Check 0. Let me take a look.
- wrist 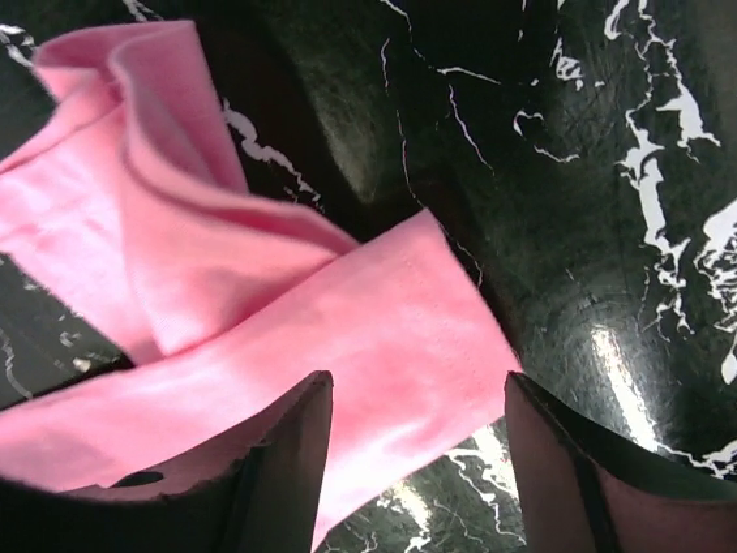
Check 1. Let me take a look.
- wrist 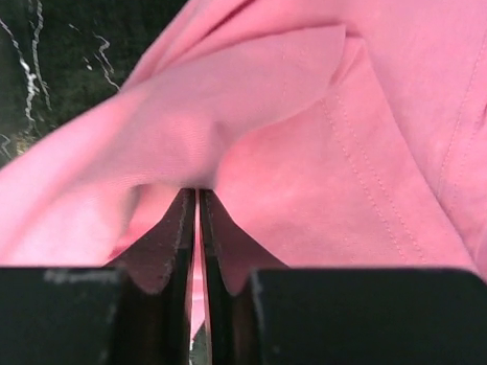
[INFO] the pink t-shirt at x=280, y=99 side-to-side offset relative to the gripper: 3.2 centimeters to the right.
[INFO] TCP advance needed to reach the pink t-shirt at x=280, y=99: 3.2 centimeters.
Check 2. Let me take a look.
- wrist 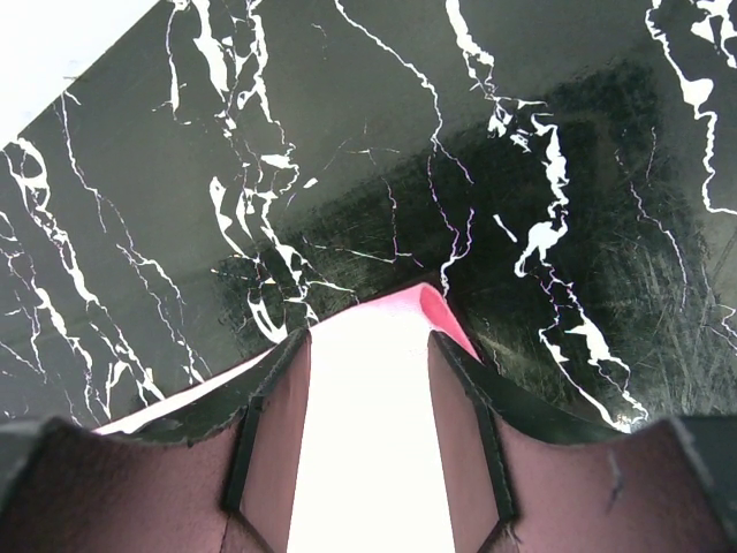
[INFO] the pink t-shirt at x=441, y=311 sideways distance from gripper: 2.7 centimeters to the right.
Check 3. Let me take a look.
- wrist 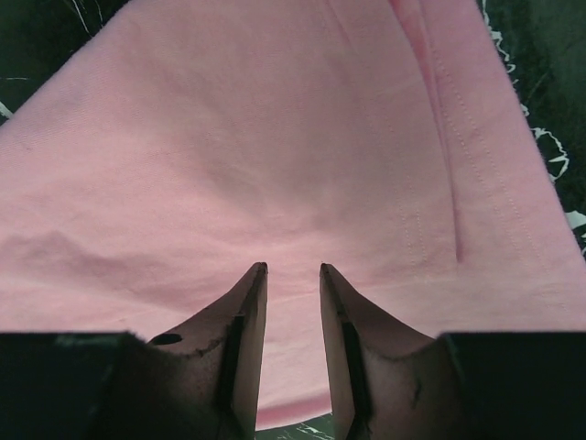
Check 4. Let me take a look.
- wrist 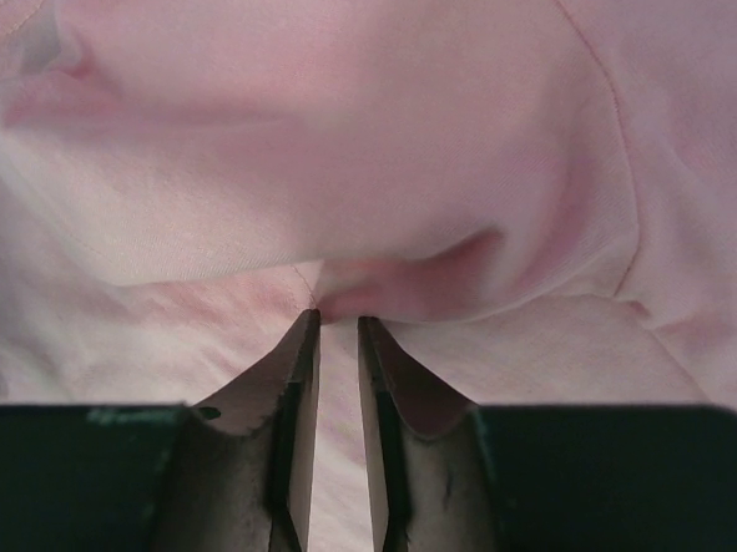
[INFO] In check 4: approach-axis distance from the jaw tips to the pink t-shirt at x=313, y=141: 2.4 centimeters.
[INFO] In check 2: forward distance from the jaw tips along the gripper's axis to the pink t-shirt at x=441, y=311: 1.7 centimeters.
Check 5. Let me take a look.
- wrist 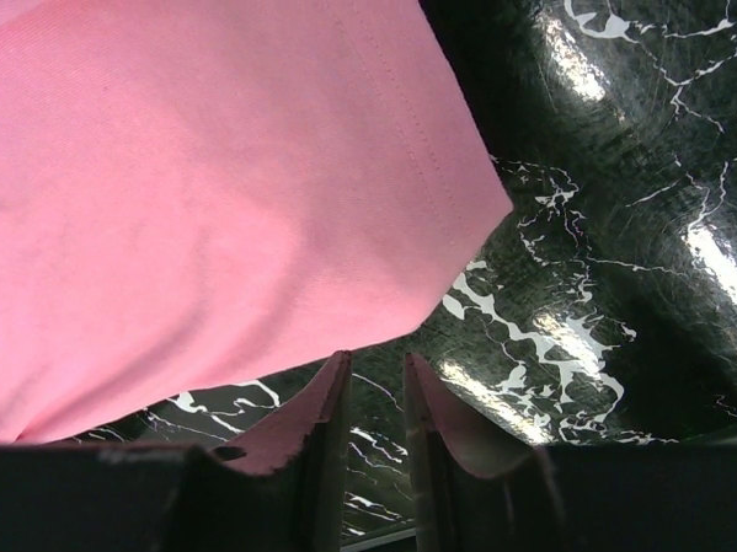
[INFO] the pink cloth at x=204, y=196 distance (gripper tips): 8.9 centimeters.
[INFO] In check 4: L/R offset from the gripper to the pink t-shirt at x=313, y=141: 0.6 centimeters to the left.
